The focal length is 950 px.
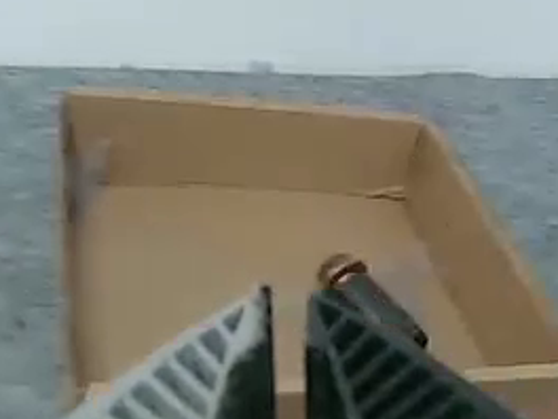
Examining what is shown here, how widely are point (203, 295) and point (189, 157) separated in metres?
0.070

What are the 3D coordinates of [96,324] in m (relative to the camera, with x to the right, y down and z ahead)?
(-0.058, 0.037, 0.317)

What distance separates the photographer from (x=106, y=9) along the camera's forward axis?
463mm

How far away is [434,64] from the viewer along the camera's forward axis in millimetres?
548

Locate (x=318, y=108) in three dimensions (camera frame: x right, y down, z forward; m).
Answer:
(0.016, -0.042, 0.394)

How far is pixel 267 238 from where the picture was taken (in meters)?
0.369

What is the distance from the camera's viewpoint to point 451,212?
38.5 centimetres

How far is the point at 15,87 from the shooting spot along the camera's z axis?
16.77 inches

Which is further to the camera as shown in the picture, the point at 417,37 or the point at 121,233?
the point at 417,37

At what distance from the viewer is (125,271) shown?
13.38 inches

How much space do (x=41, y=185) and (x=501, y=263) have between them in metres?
0.177

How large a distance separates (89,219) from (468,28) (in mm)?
277

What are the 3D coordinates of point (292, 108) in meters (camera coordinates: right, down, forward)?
(0.006, -0.041, 0.388)

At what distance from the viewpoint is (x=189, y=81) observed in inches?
18.40

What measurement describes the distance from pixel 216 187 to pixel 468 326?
0.380 ft

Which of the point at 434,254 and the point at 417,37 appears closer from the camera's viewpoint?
the point at 434,254

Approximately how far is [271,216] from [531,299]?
0.358 feet

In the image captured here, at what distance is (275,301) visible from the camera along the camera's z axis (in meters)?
0.342

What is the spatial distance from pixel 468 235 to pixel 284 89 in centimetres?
14.5

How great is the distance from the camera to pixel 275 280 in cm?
35.0
